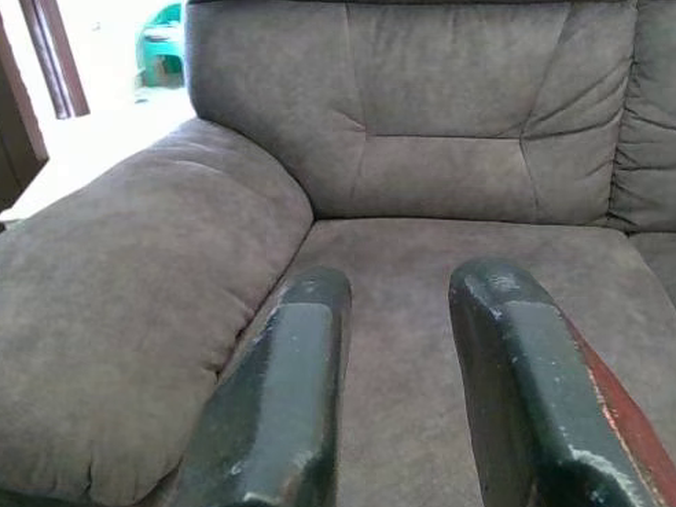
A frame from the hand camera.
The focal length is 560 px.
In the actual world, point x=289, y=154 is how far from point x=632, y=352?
20.7in
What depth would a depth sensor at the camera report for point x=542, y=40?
29.8in
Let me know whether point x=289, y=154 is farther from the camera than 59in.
no
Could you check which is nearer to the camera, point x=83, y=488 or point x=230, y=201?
point x=83, y=488
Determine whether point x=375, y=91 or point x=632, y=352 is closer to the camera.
point x=632, y=352
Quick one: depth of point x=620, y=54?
29.7in
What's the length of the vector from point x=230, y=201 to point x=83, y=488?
14.5in
